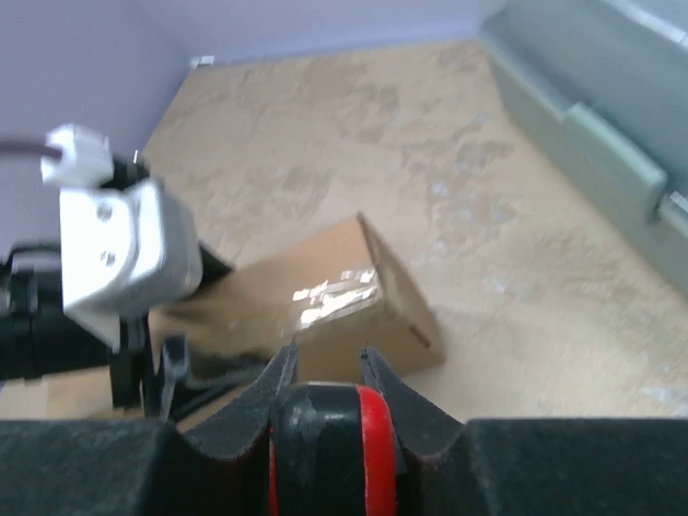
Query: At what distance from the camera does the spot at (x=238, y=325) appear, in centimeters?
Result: 29.6 centimeters
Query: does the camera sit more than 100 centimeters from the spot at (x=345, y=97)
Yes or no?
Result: No
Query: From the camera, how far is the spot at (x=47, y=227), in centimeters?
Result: 69.7 centimeters
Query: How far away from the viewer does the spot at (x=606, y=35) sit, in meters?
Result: 0.302 meters
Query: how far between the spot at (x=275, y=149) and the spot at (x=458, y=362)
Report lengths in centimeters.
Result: 39.5 centimeters
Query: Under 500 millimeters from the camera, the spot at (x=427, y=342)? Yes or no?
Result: Yes
